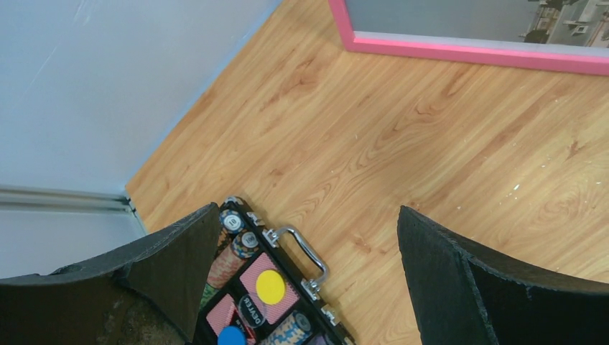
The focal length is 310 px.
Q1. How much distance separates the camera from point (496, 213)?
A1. It's roughly 38.5 cm from the lens.

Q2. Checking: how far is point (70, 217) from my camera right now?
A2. The depth is 58.2 cm.

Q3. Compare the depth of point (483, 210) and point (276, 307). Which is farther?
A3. That would be point (276, 307).

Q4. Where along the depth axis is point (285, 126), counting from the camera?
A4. Estimated at 52.7 cm.

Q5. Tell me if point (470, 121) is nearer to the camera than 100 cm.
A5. Yep.

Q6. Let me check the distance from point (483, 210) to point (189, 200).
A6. About 49.2 cm apart.

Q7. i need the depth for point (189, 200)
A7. I'd say 58.9 cm.

